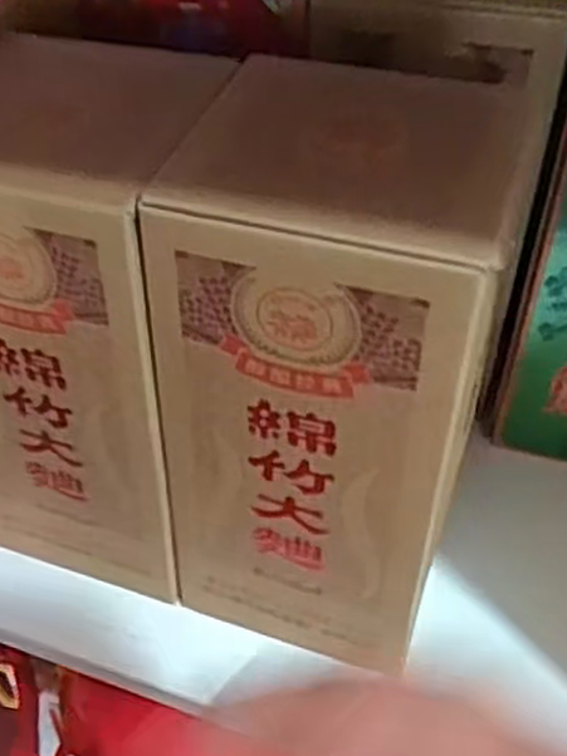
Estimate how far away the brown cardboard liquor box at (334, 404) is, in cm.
43.1
